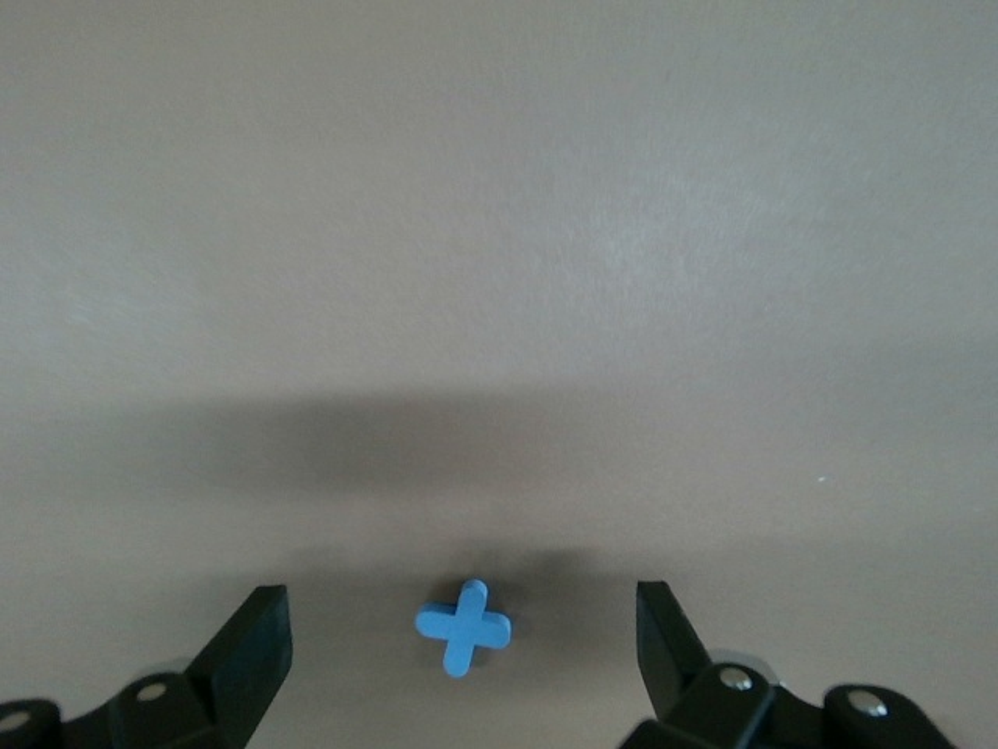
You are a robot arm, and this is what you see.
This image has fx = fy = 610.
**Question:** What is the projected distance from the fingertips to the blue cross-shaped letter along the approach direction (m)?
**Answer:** About 0.021 metres, forward only.

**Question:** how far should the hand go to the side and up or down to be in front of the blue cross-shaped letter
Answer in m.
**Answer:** I'd say 0.001 metres to the right and 0.021 metres down.

